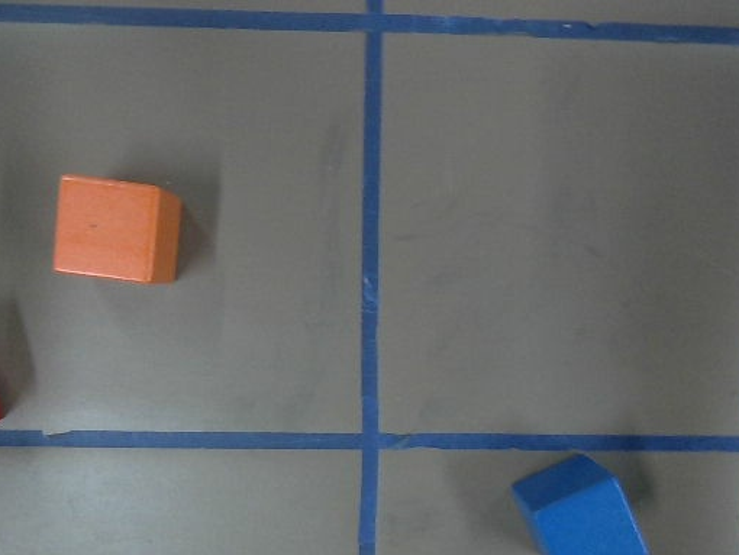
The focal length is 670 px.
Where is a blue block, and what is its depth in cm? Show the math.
Position in the image: (574, 506)
Endpoints: (534, 540), (626, 500)
Span in pixels = √((626 - 534)² + (540 - 500)²) = 100 px
Physical span ≈ 5.3 cm
Distance = focal length × physical span / span in pixels = 670 × 5.3 / 100 = 35.5 cm
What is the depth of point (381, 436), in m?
0.40
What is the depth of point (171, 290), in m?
0.39
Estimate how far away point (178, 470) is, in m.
0.40
